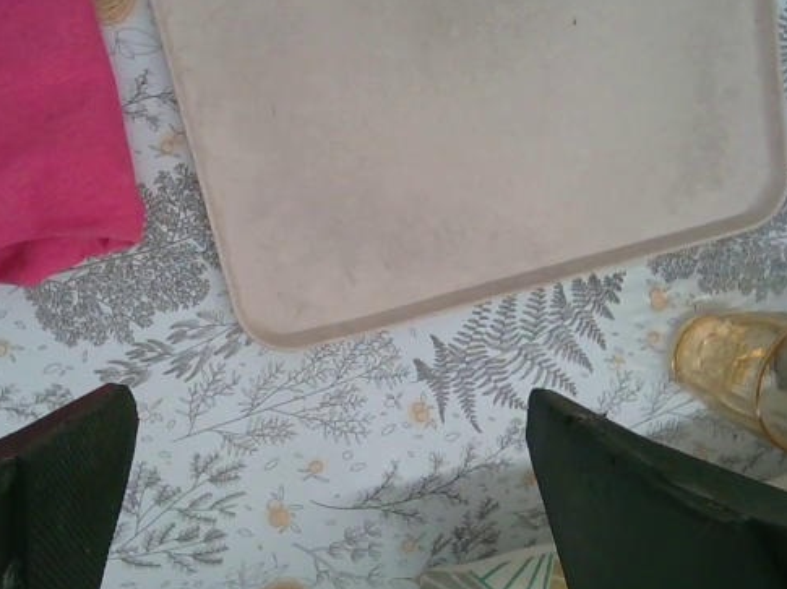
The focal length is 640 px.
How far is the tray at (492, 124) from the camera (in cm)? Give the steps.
Actual span ≈ 38.8 cm
Opposite edges: (191, 140), (783, 95)
Span in the image = √((783 − 191)² + (140 − 95)²) = 594 px
Distance from the camera = focal length × actual span / span in the image = 640 × 38.8 / 594 = 41.8 cm
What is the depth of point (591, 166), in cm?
41.2
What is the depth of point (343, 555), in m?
0.437
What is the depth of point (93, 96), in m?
0.343
